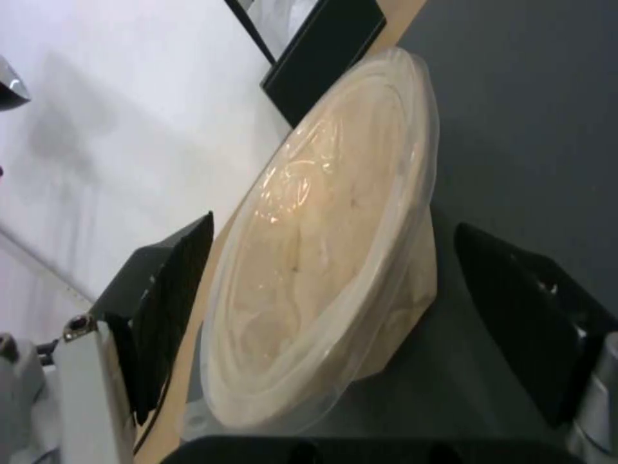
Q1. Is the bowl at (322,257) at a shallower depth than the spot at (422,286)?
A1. no

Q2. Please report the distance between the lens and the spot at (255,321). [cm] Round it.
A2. approx. 17 cm

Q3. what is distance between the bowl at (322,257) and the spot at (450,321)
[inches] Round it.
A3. approx. 3 in

